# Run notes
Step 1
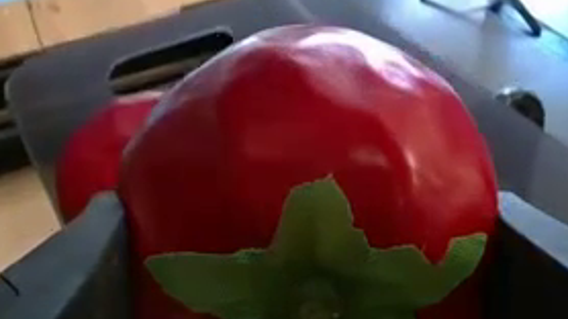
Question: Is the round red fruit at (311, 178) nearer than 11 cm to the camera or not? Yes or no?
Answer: yes

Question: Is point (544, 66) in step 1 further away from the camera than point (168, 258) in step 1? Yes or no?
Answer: yes

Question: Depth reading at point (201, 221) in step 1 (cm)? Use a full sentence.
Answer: From where the picture was taken, point (201, 221) in step 1 is about 9.0 cm away.

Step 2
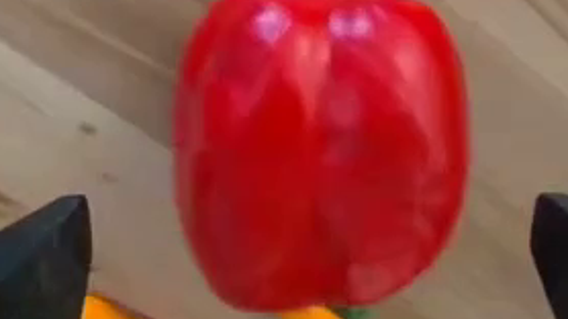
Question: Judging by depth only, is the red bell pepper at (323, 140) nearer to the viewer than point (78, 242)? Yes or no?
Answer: no

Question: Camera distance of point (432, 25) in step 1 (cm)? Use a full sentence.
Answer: The camera is separated from point (432, 25) in step 1 by 212.2 cm.

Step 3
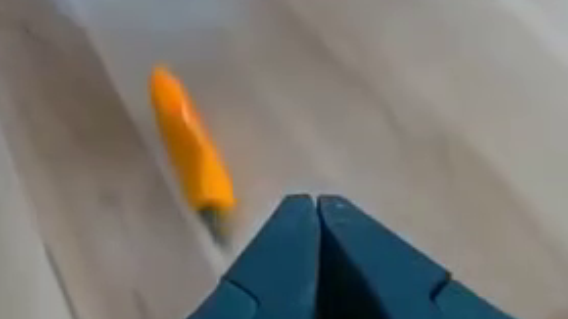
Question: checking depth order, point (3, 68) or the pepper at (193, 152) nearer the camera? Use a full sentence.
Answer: Of the pepper at (193, 152) and point (3, 68), the one nearer the lens is the pepper at (193, 152).

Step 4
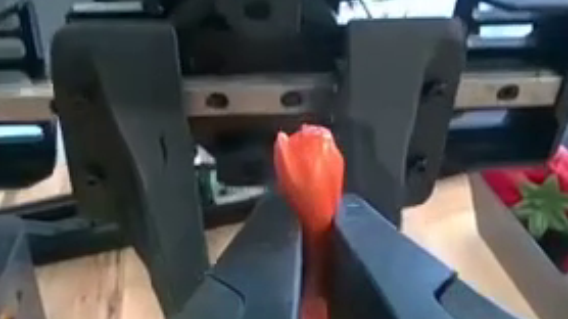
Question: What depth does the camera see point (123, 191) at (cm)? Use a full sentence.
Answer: From where the picture was taken, point (123, 191) is about 16.8 cm away.

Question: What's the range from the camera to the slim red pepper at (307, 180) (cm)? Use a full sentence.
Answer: The estimated depth of the slim red pepper at (307, 180) from the camera is 9.8 cm.

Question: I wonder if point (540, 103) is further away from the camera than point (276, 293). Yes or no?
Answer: yes

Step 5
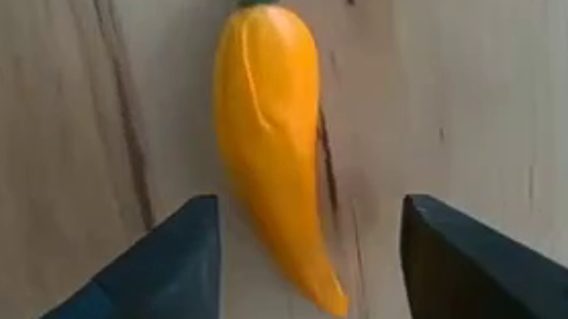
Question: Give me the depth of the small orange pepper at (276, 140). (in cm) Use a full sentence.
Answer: The z-distance from the camera to the small orange pepper at (276, 140) is 10.5 cm.

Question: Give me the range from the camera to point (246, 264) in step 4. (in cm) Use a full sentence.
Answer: Looking through the camera, point (246, 264) in step 4 is about 7.9 cm away.

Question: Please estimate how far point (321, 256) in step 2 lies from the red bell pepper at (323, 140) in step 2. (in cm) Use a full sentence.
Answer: Between point (321, 256) in step 2 and the red bell pepper at (323, 140) in step 2, the distance is 2.8 cm.

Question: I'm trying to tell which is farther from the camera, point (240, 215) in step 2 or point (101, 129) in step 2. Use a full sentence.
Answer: Depth comparison of point (240, 215) in step 2 and point (101, 129) in step 2: the farther is point (101, 129) in step 2.

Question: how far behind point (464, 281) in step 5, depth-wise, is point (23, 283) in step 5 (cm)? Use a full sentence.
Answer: The distance from the camera to point (23, 283) in step 5 minus the distance to point (464, 281) in step 5 comes out to 4.2 cm.

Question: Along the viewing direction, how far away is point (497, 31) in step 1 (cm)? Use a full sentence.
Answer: Point (497, 31) in step 1 lies at roughly 208.1 cm from the camera.

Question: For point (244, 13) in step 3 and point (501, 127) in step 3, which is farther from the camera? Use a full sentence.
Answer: Between point (501, 127) in step 3 and point (244, 13) in step 3, the one that lies farther from the camera is point (244, 13) in step 3.

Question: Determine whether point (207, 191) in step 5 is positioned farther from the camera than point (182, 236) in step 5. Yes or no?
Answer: yes

